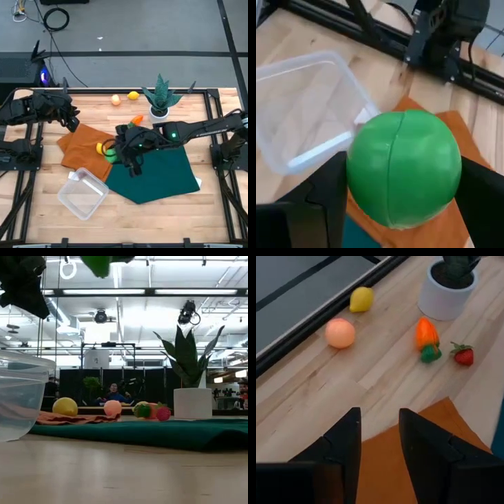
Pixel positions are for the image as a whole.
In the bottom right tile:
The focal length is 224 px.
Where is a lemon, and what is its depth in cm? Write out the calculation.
Position in the image: (361, 299)
Endpoints: (361, 286), (361, 312)
Span in pixels = 312 - 286 = 26 px
Real span ≈ 4.8 cm
Distance from the camera = focal length · real span / span in pixels = 224 · 4.8 / 26 = 41.4 cm
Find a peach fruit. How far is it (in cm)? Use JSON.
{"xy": [339, 332], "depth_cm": 38.3}
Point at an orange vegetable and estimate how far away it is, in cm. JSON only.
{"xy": [427, 333], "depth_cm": 39.4}
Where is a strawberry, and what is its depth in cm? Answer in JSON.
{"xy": [463, 354], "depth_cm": 38.9}
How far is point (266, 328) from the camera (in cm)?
149.3
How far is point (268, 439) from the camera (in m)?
0.33
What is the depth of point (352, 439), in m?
0.07
